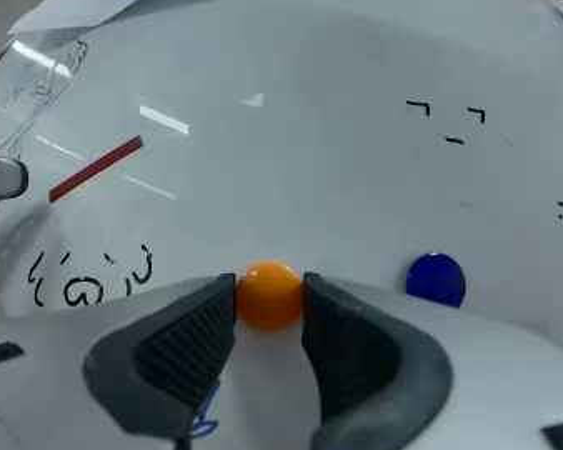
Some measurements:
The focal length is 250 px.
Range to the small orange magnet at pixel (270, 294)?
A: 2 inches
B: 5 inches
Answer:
B: 5 inches
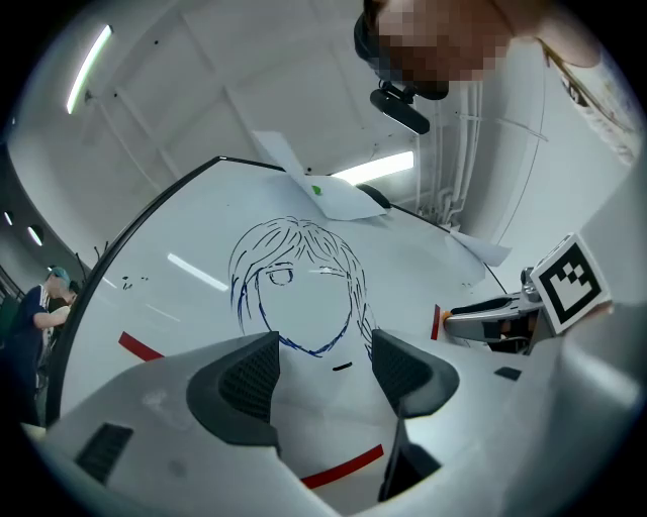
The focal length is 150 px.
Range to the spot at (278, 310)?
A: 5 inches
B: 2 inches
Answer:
A: 5 inches
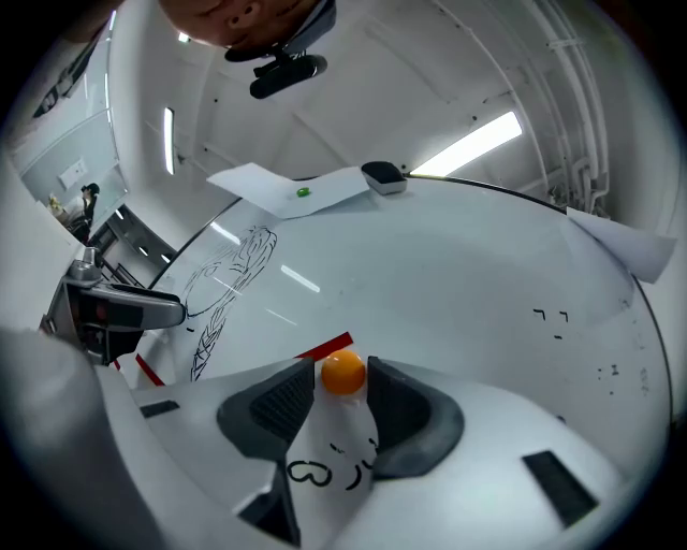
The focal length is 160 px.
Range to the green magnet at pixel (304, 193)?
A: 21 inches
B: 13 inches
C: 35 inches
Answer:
B: 13 inches
